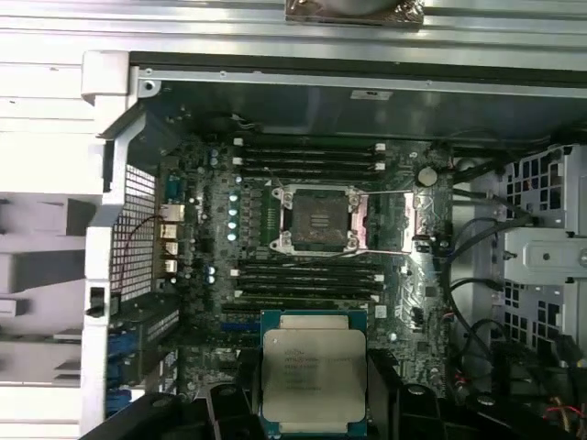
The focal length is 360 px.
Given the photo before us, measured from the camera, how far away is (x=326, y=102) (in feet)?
0.95

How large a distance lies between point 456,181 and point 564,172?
104 mm

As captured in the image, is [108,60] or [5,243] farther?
[5,243]

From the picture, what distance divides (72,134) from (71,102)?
0.123 feet

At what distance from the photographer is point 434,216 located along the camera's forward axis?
391 millimetres

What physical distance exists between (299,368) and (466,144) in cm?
34.9

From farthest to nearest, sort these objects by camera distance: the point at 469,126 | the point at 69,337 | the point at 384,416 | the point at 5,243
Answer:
the point at 5,243
the point at 69,337
the point at 469,126
the point at 384,416

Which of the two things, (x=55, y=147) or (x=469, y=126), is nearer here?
(x=469, y=126)

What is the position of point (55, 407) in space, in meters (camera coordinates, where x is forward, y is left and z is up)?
(0.391, 0.260, -0.200)

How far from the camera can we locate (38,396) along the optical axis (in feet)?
1.28

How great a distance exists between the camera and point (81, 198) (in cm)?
40.4

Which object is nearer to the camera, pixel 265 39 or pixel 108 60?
pixel 108 60

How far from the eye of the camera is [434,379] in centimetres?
38.5

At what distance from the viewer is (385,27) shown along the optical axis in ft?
1.36

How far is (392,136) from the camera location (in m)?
0.39

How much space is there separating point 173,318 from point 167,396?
0.27m

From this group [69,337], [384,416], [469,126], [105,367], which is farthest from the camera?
[69,337]

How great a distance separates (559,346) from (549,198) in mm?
132

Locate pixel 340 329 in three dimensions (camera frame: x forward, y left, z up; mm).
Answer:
(148, -19, -43)

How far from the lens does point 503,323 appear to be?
1.291ft

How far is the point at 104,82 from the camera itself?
0.24m

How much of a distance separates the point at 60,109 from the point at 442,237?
1.481 ft

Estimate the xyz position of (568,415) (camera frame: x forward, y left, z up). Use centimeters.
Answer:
(30.1, -23.0, -16.0)
